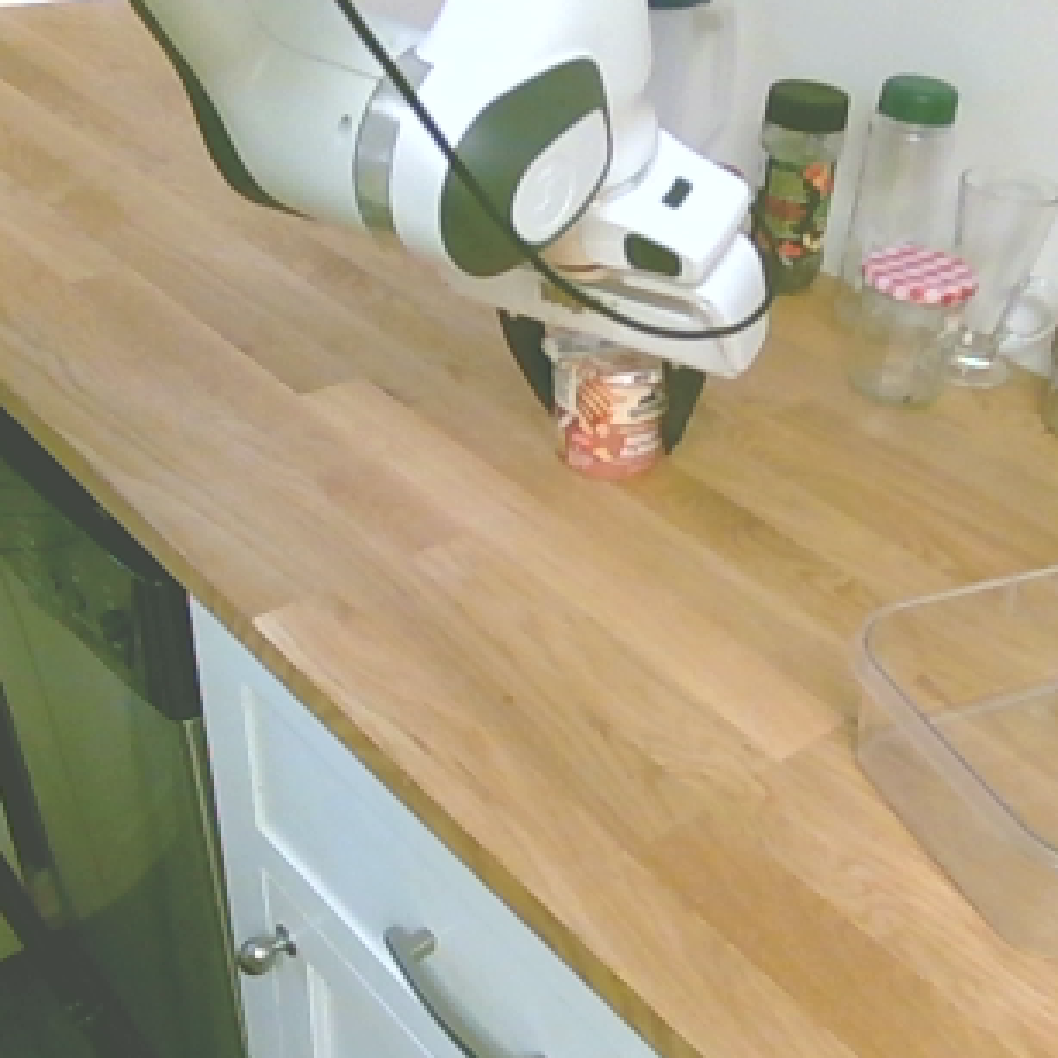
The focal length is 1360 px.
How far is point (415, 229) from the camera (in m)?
0.583
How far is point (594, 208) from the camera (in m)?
0.673
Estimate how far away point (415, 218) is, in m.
0.578
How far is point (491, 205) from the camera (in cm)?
56.9
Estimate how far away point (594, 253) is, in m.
0.692
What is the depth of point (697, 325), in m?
0.730
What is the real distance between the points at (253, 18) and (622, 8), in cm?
15.9
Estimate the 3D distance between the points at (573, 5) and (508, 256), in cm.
10.9
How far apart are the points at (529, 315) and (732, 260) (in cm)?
15.1
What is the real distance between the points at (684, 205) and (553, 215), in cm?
10.8
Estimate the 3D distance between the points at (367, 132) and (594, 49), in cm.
11.0
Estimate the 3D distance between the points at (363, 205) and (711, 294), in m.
0.190
